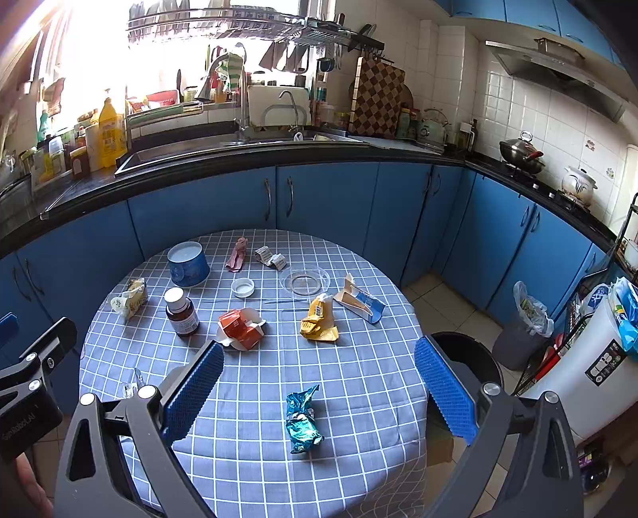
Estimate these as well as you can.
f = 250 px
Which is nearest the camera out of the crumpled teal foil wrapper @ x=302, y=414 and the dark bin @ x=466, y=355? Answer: crumpled teal foil wrapper
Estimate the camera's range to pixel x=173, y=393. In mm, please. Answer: 66
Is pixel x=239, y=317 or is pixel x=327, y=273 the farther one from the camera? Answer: pixel x=327, y=273
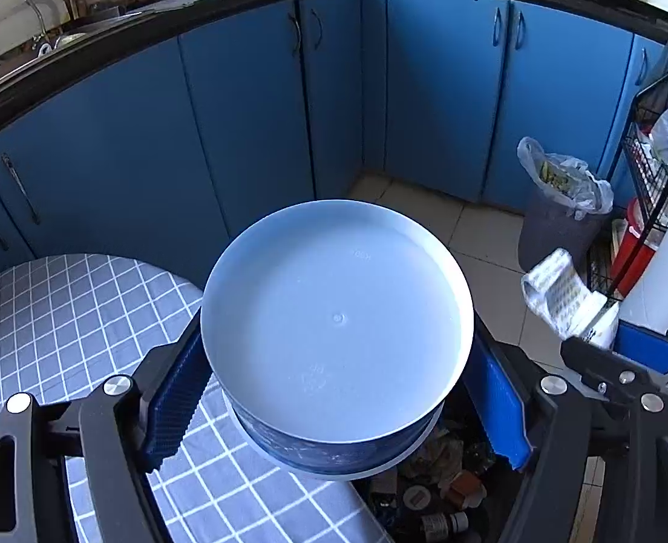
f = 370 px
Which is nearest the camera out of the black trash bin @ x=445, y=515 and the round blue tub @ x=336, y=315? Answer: round blue tub
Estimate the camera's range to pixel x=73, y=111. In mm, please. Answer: 393
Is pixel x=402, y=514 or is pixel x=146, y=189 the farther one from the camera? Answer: pixel x=146, y=189
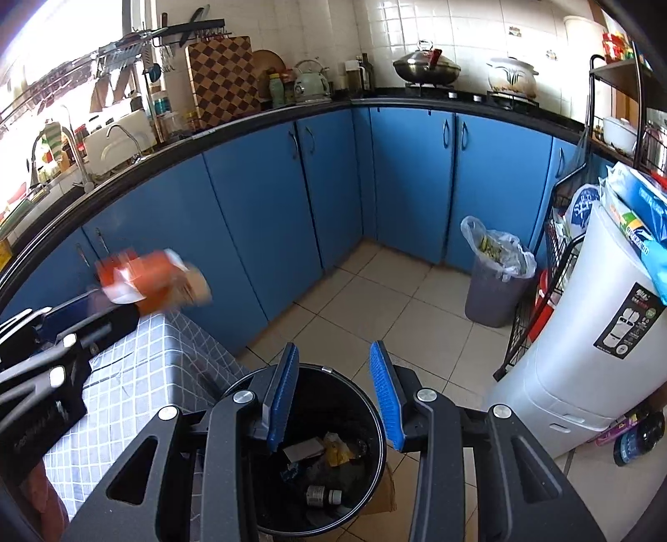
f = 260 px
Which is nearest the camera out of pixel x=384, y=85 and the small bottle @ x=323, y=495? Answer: small bottle @ x=323, y=495
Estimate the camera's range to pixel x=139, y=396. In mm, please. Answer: 219
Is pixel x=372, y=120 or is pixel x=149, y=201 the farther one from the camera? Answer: pixel x=372, y=120
